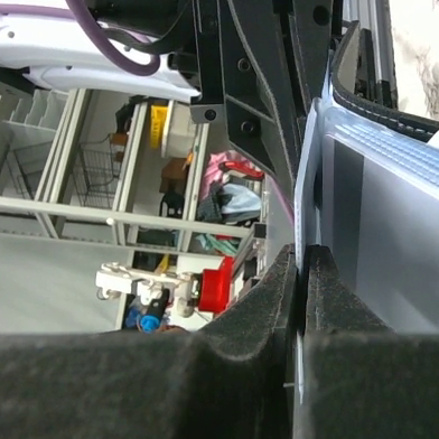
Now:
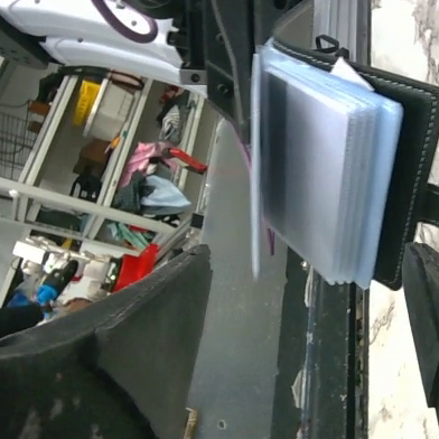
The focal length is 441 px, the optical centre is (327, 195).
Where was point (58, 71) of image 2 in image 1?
[129, 101]
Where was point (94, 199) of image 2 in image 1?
[180, 216]
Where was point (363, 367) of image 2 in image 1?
hidden
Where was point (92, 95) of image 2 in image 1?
[162, 118]
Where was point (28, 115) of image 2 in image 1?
[111, 148]
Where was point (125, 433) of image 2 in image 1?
on the gripper
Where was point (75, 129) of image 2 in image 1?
[154, 152]
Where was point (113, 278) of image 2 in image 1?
[197, 294]
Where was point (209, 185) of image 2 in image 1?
[268, 192]
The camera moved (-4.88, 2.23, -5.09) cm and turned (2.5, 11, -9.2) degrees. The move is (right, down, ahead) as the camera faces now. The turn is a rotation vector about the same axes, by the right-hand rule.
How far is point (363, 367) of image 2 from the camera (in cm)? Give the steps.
Same point in image 1: hidden, so can't triangulate
Depth by eye ≈ 37.4 cm
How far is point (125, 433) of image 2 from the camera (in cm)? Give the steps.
Same point in image 1: it moves with the camera, so can't triangulate
Depth by eye ≈ 8.8 cm
